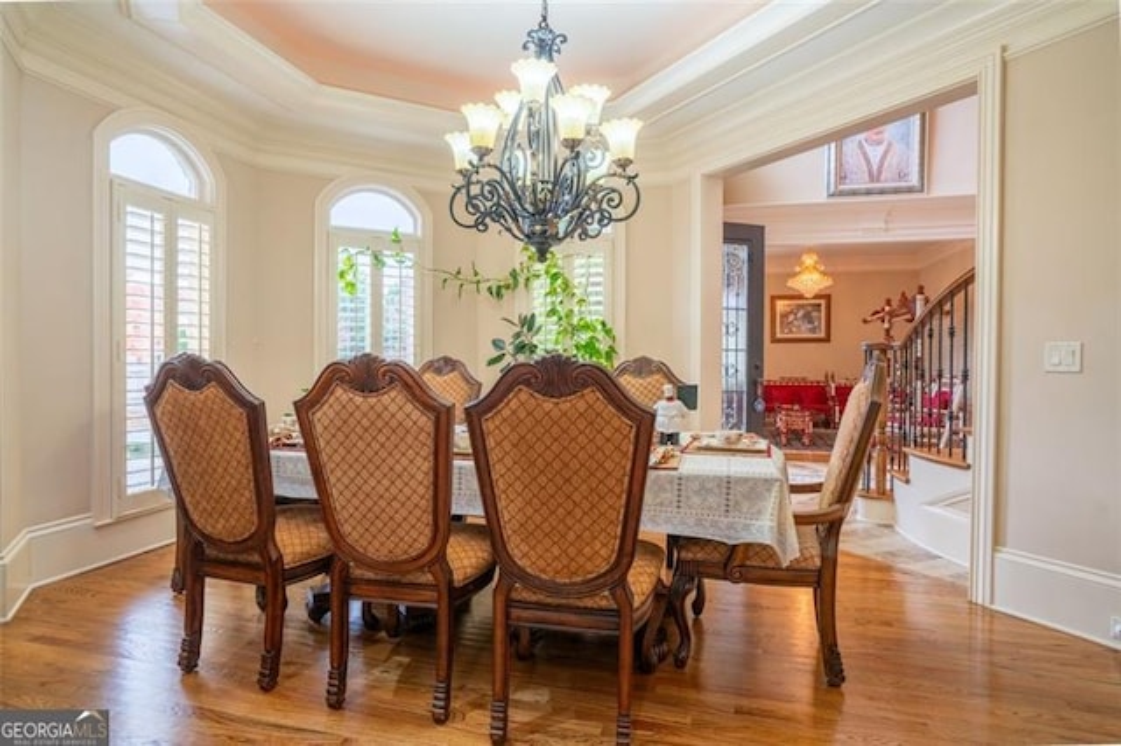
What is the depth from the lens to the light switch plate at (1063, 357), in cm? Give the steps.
Edge pixels: (1043, 357), (1082, 357)
Actual span across the line of sight ≈ 16.3 cm
Apparent span = 1082 - 1043 = 39 px
Focal length ≈ 630 px
Depth = focal length × actual span / apparent span = 630 × 16.3 / 39 = 263.3 cm
